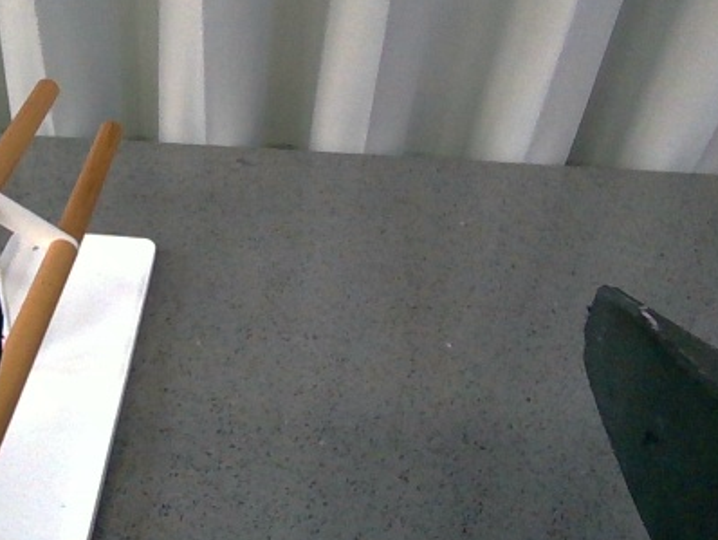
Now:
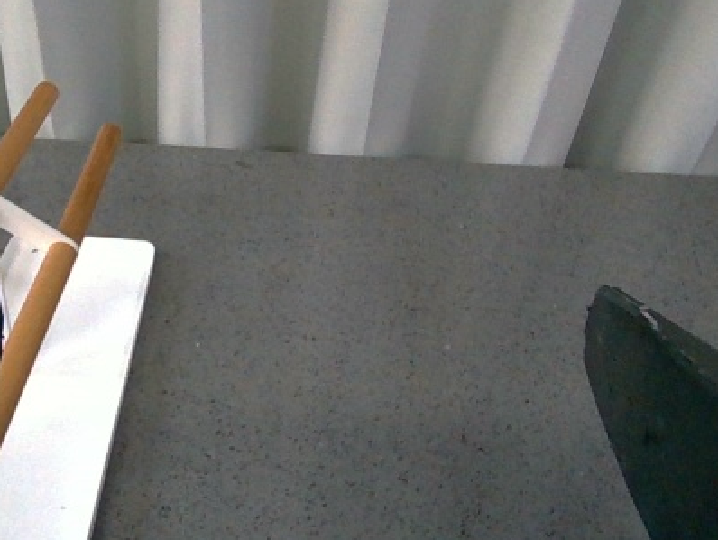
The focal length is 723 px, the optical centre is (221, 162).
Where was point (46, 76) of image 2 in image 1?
[46, 74]
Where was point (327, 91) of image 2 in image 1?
[328, 88]
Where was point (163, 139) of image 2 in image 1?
[164, 137]
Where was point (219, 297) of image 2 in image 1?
[219, 295]
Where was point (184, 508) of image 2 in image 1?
[185, 506]
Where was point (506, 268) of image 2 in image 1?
[507, 266]
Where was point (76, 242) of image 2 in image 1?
[77, 240]
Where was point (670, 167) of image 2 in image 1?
[672, 165]
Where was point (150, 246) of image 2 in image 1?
[151, 244]
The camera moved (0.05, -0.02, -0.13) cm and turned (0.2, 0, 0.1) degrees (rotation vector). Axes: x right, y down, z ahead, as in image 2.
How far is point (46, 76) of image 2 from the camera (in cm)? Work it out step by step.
Match in image 1: (46, 74)
Lens distortion: small
With the camera's turn undone = (46, 74) rotated by (-0.2, 0, -0.1) degrees = (46, 77)
Parallax in y = 77 - 76 = 1 px, too small to triangulate
Depth ≈ 65.0 cm
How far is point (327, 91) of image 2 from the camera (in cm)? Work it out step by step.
Match in image 1: (328, 88)
Lens distortion: small
With the camera's turn undone = (328, 88) rotated by (-0.2, 0, -0.1) degrees = (328, 90)
Parallax in x = 328 - 327 = 1 px, too small to triangulate
Depth ≈ 67.1 cm
